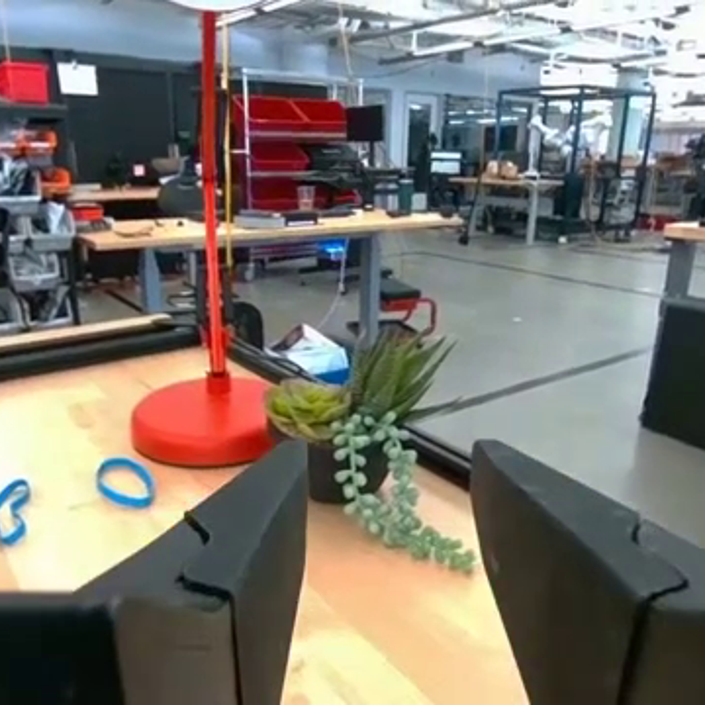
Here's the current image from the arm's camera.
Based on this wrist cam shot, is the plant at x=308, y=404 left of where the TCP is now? Yes.
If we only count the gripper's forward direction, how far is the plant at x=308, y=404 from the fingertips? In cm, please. 31.1
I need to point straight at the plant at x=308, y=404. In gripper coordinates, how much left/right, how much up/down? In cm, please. left 2.4 / down 13.4
